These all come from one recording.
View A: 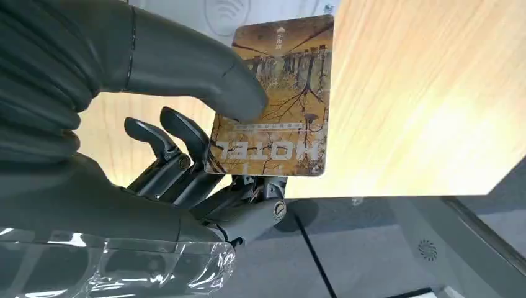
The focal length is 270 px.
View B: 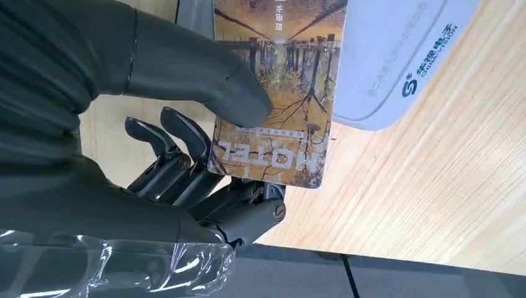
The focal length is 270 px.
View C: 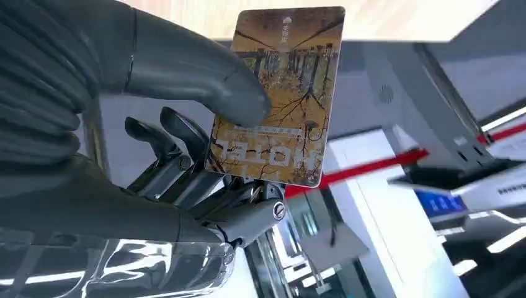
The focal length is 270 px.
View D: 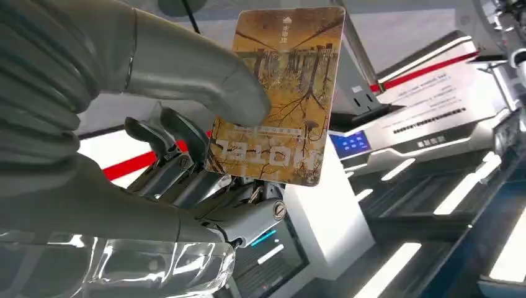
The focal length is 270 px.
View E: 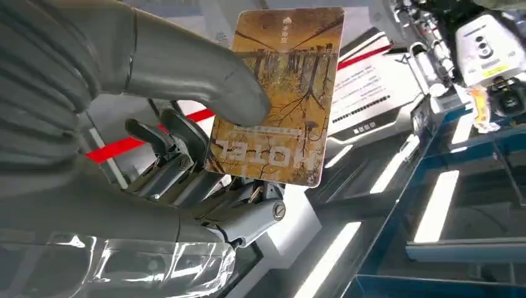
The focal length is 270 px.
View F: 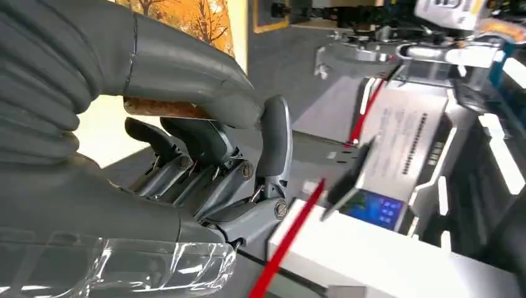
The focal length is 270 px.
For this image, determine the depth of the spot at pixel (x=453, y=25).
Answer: 155.2 cm
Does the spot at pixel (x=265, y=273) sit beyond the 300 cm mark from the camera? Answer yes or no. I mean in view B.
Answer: no
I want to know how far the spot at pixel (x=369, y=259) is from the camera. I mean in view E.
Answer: 237.7 cm
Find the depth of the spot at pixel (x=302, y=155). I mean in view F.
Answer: 142.0 cm
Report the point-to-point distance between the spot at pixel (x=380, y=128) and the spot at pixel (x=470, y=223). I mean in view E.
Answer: 505.2 cm
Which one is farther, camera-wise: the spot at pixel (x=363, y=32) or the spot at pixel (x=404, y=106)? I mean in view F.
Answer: the spot at pixel (x=404, y=106)
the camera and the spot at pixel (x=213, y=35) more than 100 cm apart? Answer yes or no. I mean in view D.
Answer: yes
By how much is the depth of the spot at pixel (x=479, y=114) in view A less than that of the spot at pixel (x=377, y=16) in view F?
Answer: 144.2 cm
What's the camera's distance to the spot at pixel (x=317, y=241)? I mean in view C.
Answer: 138.8 cm
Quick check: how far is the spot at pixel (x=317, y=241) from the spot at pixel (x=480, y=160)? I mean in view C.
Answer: 80.8 cm
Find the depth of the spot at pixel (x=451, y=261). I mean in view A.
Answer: 107.8 cm
